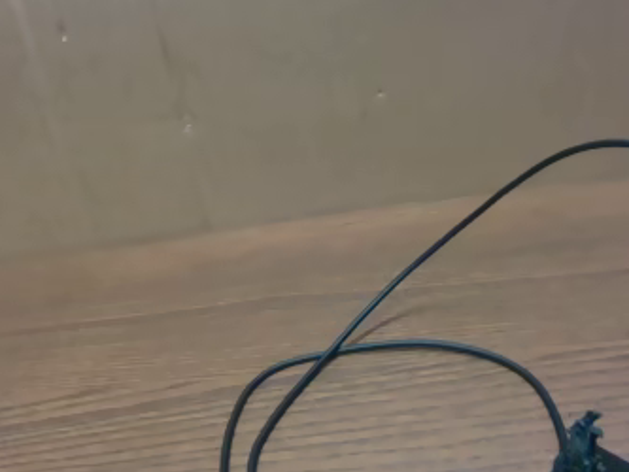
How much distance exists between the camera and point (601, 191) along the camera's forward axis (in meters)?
0.579

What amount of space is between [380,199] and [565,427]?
0.330m

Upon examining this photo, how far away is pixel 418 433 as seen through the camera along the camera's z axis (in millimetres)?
346

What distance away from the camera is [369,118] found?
0.595 m

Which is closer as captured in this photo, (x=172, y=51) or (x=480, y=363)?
(x=480, y=363)

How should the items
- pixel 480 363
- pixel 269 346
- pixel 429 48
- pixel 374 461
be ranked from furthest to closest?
pixel 429 48
pixel 269 346
pixel 480 363
pixel 374 461

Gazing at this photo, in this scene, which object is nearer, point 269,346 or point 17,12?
point 269,346

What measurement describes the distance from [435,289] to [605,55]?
0.271 meters

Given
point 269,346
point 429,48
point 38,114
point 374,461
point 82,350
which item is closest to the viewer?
point 374,461

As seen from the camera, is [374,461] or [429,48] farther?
[429,48]

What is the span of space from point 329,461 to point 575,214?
33.1 centimetres

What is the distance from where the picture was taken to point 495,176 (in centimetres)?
61.1

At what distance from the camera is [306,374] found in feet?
1.318

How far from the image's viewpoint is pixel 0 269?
2.138 feet

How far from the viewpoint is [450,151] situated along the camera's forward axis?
60.4 centimetres

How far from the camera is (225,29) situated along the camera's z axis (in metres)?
0.568

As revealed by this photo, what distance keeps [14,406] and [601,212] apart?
495 mm

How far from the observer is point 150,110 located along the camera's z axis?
0.603 metres

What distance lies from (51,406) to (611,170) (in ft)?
1.730

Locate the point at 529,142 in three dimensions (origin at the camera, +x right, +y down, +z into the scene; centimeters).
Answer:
(20.0, -8.7, 59.7)

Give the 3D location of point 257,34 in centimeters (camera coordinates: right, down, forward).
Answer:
(-5.4, -18.7, 56.9)

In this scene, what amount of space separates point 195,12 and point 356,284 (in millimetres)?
292

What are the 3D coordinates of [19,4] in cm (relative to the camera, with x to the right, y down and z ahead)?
(-28.5, -22.4, 56.6)
